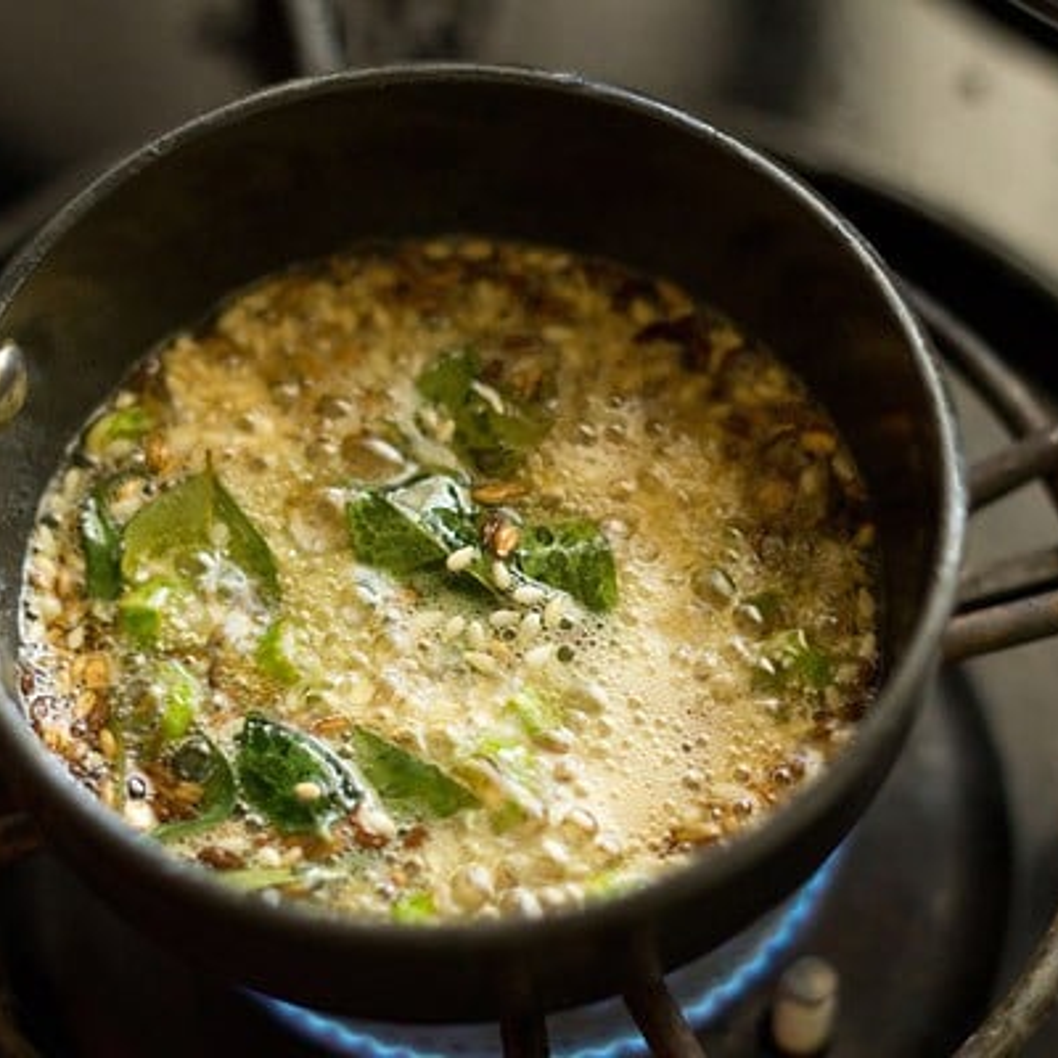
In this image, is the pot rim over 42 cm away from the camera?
No.
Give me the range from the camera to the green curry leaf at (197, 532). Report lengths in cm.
Approximately 30.8 cm.
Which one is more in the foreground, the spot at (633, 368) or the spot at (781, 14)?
The spot at (633, 368).
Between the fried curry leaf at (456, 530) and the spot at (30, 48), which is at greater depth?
The spot at (30, 48).
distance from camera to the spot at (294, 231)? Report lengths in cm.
Approximately 32.3 cm.
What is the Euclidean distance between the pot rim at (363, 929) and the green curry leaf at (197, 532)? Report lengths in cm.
Approximately 7.7 cm.
